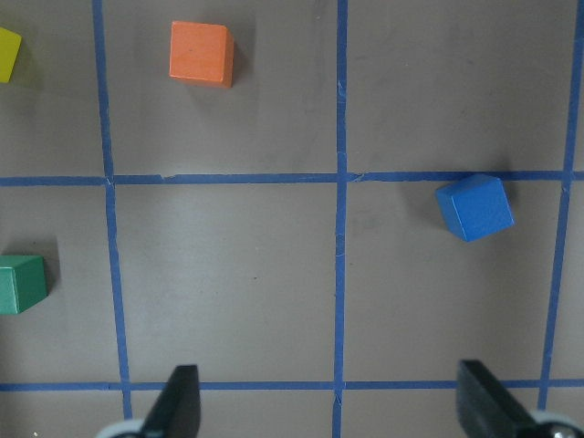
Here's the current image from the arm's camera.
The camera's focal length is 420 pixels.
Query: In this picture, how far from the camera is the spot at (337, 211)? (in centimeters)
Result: It's 45.0 cm away.
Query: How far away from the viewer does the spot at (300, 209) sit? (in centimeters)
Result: 45.0 cm from the camera.
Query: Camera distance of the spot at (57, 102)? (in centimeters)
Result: Looks like 43.2 cm.
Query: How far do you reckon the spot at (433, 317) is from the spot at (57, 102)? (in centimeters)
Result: It's about 46.1 cm.
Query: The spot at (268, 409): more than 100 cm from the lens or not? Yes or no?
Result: No.
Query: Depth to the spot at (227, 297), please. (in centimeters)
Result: Approximately 46.7 cm.
